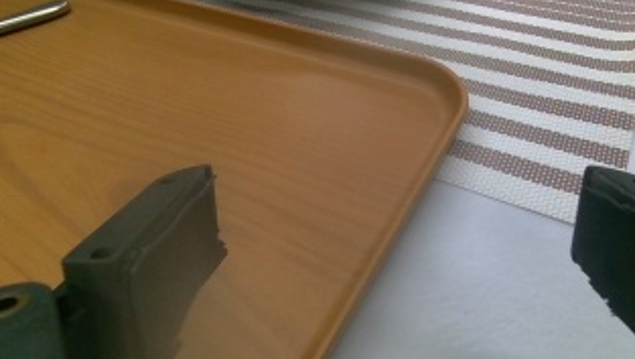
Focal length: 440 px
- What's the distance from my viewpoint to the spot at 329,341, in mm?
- About 126 millimeters from the camera.
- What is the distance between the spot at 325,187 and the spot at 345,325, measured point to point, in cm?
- Roughly 5.8 centimeters.
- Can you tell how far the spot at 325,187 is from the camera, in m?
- Somewhere near 0.174 meters.
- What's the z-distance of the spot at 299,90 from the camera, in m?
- I'd say 0.217 meters.
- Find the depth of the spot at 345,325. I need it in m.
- About 0.132 meters from the camera.
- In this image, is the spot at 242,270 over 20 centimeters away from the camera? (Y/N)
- N.
